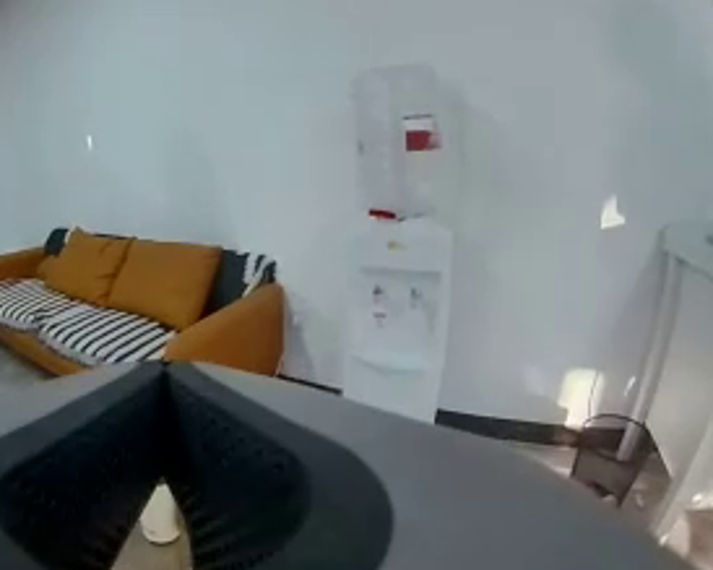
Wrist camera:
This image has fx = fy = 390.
depth reading for point (89, 342): 1.3 m.
point (126, 227) rearward offset from point (513, 209): 0.4 m.
measured depth of point (467, 1): 1.2 m.
point (274, 188) vs point (355, 113) farther: Point (274, 188).
point (347, 157) distance from viewpoint: 1.5 m.
